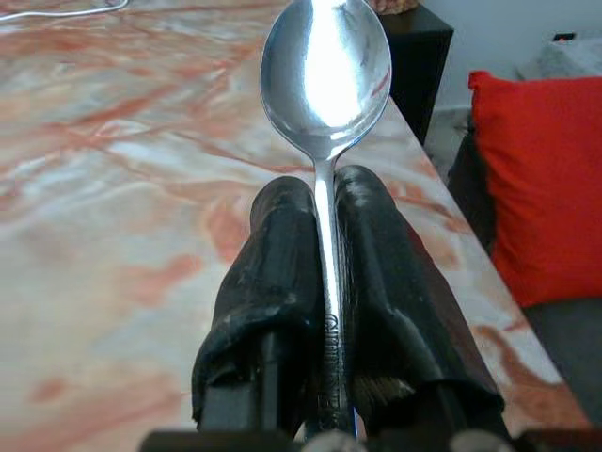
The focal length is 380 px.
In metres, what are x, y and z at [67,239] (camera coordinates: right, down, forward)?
(-0.144, 0.010, 0.235)

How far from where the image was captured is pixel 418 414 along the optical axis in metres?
0.07

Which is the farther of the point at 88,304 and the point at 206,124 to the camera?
the point at 206,124

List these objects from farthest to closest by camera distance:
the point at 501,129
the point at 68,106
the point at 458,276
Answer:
the point at 501,129, the point at 68,106, the point at 458,276

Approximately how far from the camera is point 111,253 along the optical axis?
0.23 meters

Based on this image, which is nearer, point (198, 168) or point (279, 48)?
point (279, 48)

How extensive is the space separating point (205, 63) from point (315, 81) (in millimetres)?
351

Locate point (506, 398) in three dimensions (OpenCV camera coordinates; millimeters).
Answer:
(93, 78, 170)

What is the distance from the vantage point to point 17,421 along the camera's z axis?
16.2 centimetres

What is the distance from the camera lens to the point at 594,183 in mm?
541

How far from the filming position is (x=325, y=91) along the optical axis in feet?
0.36

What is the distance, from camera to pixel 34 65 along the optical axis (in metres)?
0.42

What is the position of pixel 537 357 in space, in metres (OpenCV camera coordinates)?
(0.115, 0.065, 0.184)

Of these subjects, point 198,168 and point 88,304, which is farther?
point 198,168

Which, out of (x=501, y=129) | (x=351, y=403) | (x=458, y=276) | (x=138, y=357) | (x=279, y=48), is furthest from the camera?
(x=501, y=129)

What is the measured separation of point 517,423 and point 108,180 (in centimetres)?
28.3

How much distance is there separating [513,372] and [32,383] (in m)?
0.22

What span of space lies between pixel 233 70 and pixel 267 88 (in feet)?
1.04

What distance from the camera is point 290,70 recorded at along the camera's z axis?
4.52 inches

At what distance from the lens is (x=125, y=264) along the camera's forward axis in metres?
0.22

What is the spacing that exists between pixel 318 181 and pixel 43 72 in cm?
43.5

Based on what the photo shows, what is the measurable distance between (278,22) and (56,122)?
0.30 m

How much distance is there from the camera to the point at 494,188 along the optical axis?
0.60 meters
